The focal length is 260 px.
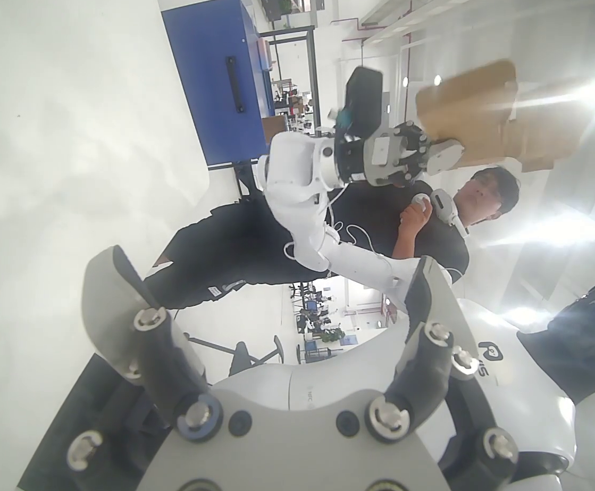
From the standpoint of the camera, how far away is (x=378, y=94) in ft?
0.889

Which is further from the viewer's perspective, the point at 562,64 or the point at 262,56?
the point at 562,64

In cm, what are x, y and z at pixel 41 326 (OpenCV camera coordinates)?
(-23.2, 7.4, 21.4)

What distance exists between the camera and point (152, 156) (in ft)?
1.409

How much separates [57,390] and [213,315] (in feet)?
6.815

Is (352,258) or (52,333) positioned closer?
(52,333)

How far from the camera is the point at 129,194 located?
0.360 m

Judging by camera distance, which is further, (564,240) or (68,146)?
(564,240)

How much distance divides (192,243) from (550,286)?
5101mm

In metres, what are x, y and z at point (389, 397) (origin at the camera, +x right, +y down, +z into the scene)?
(0.024, 0.039, 0.064)

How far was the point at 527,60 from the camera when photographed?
11.400ft

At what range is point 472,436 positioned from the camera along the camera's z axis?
6.5 cm

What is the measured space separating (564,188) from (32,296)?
5122 mm

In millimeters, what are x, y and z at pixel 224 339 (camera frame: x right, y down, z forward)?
(-671, 855, 2303)

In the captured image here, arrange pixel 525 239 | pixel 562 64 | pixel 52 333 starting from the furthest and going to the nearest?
1. pixel 525 239
2. pixel 562 64
3. pixel 52 333

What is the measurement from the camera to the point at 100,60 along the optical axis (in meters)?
0.323

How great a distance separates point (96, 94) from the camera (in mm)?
313

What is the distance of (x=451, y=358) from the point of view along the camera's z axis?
74 mm

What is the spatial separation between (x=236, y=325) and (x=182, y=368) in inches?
110.73

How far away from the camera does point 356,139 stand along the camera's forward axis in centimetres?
33.4

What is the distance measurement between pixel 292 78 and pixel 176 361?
6668mm

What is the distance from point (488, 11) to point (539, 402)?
20.318 feet

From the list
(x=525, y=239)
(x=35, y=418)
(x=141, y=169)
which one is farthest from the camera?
(x=525, y=239)
